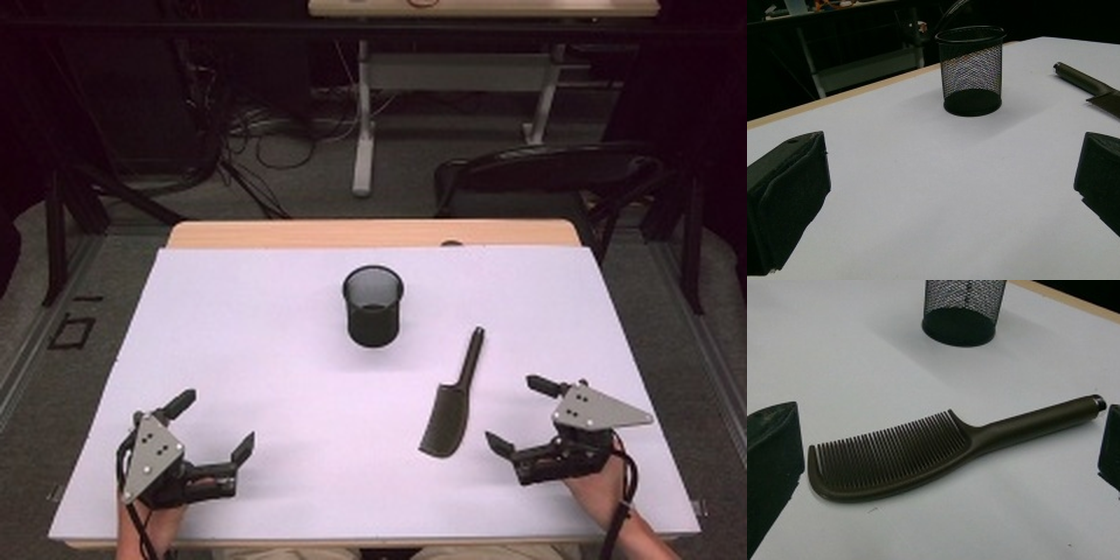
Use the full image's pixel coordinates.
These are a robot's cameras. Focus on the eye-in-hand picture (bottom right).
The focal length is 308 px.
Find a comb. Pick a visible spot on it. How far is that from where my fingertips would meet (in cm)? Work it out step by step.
Where the fingertips would meet: at (948, 412), depth ~ 11.2 cm
Comb: at (936, 443), depth ~ 20.6 cm
Ahead = object depth - fingertip depth = 20.6 - 11.2 = 9.4 cm
Right of the fingertips ~ 0.0 cm
Down from the fingertips ~ 2.6 cm
Straight-line distance = sqrt(ahead**2 + right**2 + down**2) = sqrt(9.4**2 + 0.0**2 + 2.6**2) = 9.8 cm
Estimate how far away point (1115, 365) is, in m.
0.311
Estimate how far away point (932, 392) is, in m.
0.261
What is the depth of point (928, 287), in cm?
30.9
